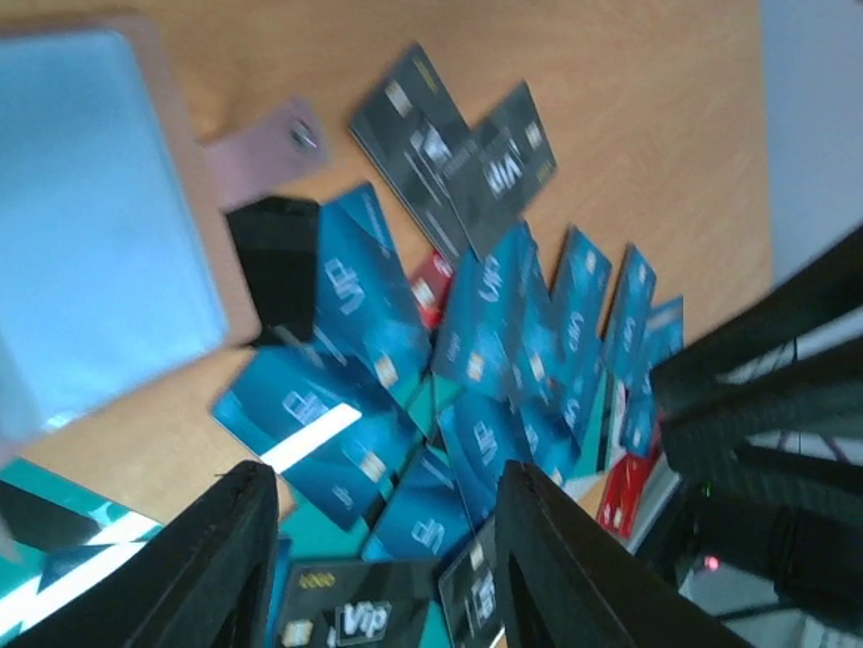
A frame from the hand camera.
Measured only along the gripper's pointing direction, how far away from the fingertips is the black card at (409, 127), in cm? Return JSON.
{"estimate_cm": 17.7}

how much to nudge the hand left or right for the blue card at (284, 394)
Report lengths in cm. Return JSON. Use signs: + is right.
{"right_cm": -3.8}

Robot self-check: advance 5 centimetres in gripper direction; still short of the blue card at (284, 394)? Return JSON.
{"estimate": true}

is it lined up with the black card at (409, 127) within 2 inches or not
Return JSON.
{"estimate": true}

